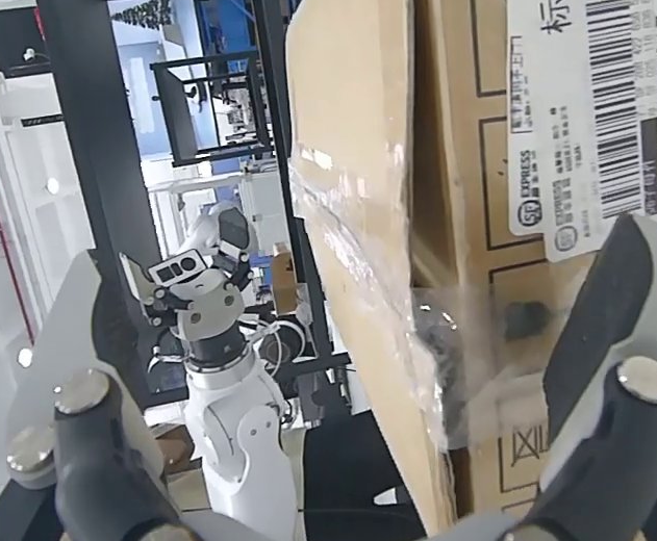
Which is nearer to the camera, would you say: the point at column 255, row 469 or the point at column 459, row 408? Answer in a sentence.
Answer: Looking at the point at column 255, row 469 and the point at column 459, row 408, what sits nearer the lens is the point at column 459, row 408.
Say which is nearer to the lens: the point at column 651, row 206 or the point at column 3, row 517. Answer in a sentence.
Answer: The point at column 651, row 206 and the point at column 3, row 517 differ in depth, and the closer of them is the point at column 3, row 517.
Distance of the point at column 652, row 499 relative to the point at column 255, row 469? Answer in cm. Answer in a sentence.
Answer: As the crow flies, the point at column 255, row 469 to the point at column 652, row 499 is 55.2 cm.
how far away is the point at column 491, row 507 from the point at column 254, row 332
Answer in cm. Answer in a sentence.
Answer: Taking depth into account, the point at column 254, row 332 and the point at column 491, row 507 are 45.3 cm apart.
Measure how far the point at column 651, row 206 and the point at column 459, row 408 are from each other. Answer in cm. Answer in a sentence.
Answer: The direct distance between the point at column 651, row 206 and the point at column 459, row 408 works out to 7.6 cm.
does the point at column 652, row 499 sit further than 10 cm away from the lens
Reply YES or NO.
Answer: NO.
